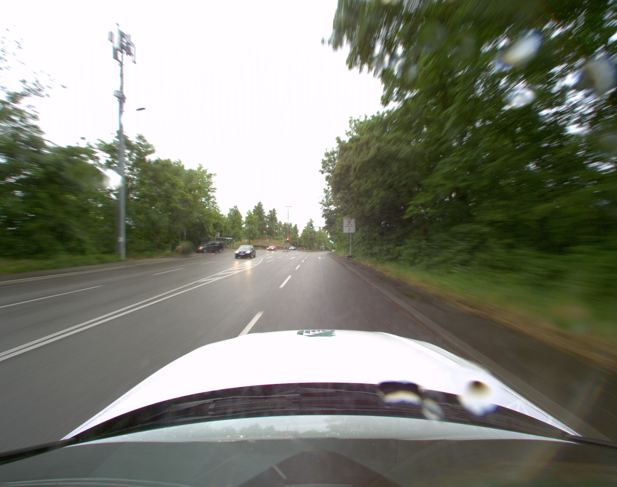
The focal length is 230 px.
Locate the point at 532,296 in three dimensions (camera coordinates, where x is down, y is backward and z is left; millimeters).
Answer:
(1062, -4596, -4364)

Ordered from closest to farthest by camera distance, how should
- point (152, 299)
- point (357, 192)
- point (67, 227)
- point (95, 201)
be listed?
point (152, 299) → point (357, 192) → point (67, 227) → point (95, 201)

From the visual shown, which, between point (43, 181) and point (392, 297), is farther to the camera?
point (43, 181)

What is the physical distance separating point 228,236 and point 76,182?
4997 cm

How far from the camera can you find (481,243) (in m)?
8.17

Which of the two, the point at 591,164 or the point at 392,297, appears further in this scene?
the point at 591,164

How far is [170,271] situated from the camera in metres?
12.7

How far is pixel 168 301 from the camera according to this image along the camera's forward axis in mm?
6020

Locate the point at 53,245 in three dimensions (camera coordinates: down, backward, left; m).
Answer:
(0.17, -13.86, 15.56)

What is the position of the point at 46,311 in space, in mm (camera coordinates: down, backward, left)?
(1546, -5229, 6039)

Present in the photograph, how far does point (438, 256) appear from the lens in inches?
341

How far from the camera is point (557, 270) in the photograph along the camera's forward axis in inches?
219

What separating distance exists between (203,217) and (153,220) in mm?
12538

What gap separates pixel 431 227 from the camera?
1125 centimetres

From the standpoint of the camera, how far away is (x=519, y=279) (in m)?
5.69

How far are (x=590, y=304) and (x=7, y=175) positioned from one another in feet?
72.0

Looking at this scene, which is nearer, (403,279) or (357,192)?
(403,279)

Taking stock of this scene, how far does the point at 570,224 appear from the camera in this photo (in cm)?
652

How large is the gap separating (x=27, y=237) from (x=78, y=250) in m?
3.63

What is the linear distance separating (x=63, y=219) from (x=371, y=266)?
19084 millimetres

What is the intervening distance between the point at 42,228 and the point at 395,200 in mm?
20450

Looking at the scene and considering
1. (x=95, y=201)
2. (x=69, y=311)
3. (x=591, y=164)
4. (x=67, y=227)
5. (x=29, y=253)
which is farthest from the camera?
(x=95, y=201)

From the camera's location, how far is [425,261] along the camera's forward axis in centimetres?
917
